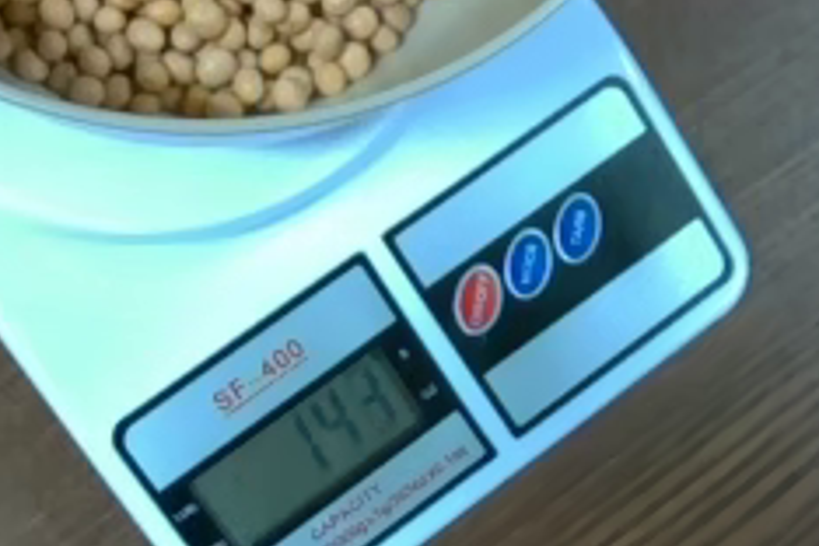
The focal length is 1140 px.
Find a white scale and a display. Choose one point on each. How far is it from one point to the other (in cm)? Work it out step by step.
White scale: at (418, 278), depth ≈ 25.3 cm
Display: at (348, 421), depth ≈ 25.2 cm
Difference across the image ≈ 3.5 cm
Depth difference = 25.3 - 25.2 = 0.1 cm
Straight-line distance = sqrt(difference across the image^2 + depth difference^2) = sqrt(3.5^2 + 0.1^2) = 3.5 cm
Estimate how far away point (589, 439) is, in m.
0.279
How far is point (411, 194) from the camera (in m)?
0.250
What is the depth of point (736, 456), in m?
0.284
